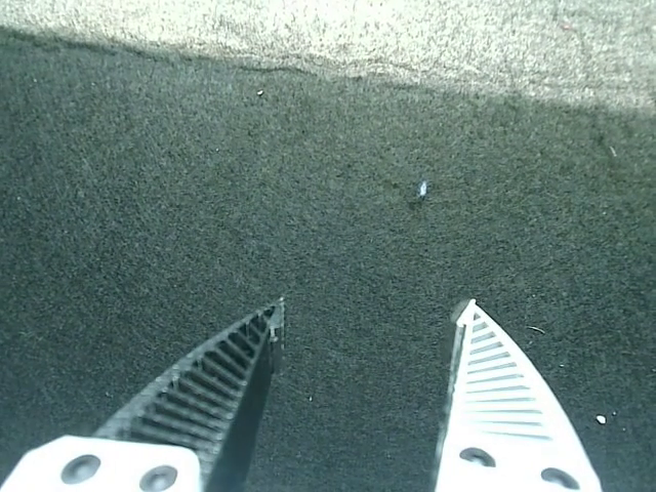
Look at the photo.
Find the distance between the surface at (x=331, y=195) and the surface at (x=188, y=270).
[1] 4.2 cm [2] 7.3 cm [3] 2.5 cm
[2]

Using depth, how far is the surface at (x=84, y=179) from the surface at (x=407, y=412)?
[1] 17.9 cm [2] 33.2 cm [3] 61.6 cm
[1]

Tell me the distance from the viewpoint to the surface at (x=215, y=220).
[1] 6.2 cm [2] 20.9 cm [3] 11.3 cm
[2]

How far away does the surface at (x=188, y=270) sit from the point where this was shot?
[1] 21.0 cm [2] 10.9 cm [3] 40.2 cm [4] 77.0 cm
[1]

Please give distance of the surface at (x=92, y=413) from the surface at (x=454, y=16).
[1] 23.8 cm [2] 39.1 cm
[1]

